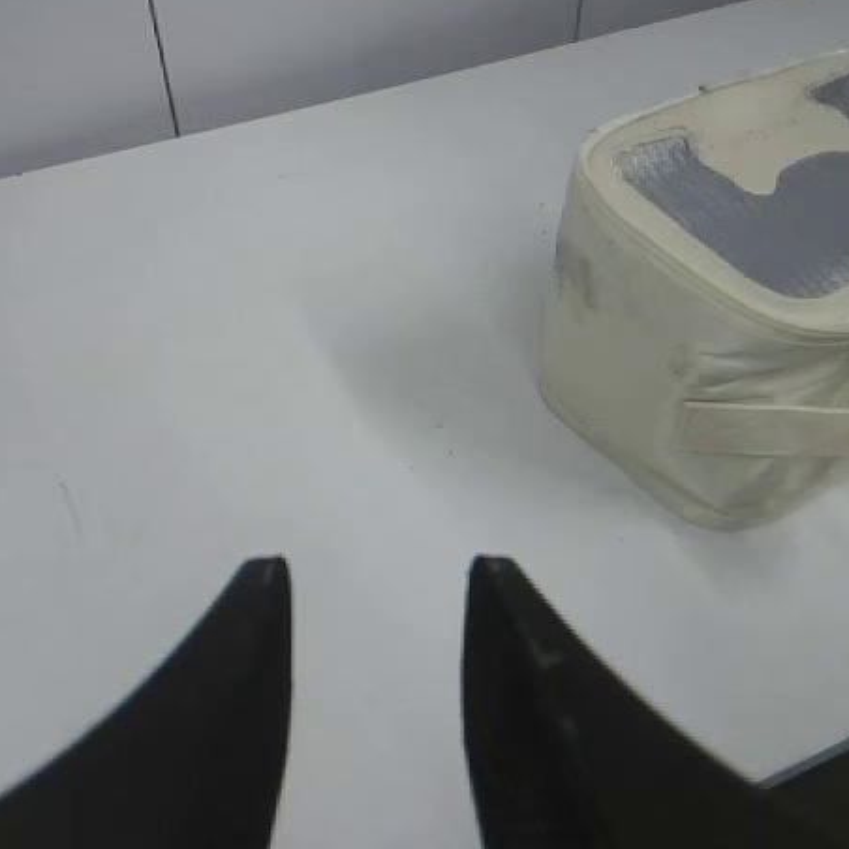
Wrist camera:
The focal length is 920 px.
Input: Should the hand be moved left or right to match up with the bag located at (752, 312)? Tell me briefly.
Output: Right, I think.
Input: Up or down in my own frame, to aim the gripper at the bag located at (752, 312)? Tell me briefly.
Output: It's down in the gripper's frame.
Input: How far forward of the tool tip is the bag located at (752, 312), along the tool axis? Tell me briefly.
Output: 22.2 cm more.
